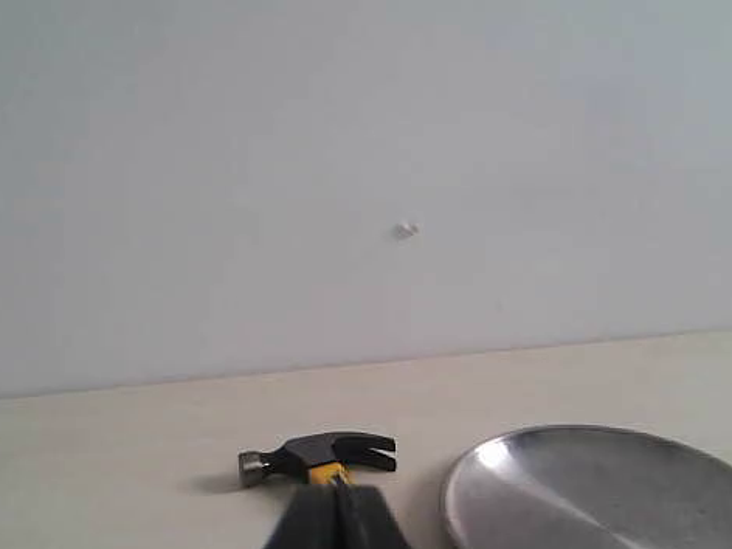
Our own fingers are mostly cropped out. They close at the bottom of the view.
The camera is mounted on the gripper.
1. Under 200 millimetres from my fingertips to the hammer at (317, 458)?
no
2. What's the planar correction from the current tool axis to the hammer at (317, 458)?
left: 13 millimetres; down: 183 millimetres
